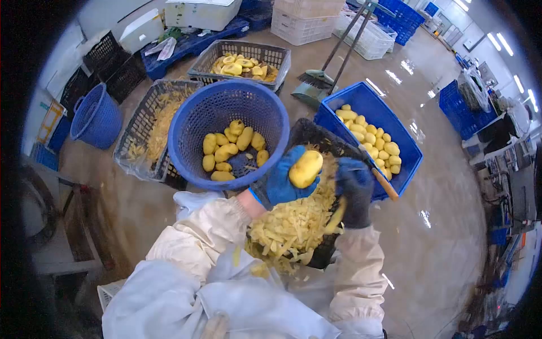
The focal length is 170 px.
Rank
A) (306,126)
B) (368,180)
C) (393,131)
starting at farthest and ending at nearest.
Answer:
(393,131) > (306,126) > (368,180)

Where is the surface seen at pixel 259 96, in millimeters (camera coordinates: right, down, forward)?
(-101, -345, 646)

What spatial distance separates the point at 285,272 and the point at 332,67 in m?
1.84

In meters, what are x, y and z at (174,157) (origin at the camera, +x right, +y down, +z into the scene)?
(-0.375, -0.078, 0.505)

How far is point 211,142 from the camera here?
0.82 metres

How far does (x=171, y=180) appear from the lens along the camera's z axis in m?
0.69

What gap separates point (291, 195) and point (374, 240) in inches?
8.40

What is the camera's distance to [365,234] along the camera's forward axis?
0.33 m

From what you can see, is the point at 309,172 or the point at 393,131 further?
the point at 393,131

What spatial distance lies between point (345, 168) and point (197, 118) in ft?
2.19

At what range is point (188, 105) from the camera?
0.57m

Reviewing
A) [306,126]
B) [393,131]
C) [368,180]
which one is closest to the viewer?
[368,180]

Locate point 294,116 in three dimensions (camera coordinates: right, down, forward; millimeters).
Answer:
(59, -388, 1000)

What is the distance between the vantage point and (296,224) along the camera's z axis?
0.65 m

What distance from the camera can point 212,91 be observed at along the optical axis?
2.012 feet

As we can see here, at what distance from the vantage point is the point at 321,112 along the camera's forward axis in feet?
2.68

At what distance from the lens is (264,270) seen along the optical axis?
1.758ft

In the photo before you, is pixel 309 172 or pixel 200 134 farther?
pixel 200 134

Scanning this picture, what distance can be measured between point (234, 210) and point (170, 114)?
0.86m

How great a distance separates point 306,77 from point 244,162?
2.212 feet

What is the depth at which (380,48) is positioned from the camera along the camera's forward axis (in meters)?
1.20

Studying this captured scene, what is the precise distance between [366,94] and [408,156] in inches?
18.28
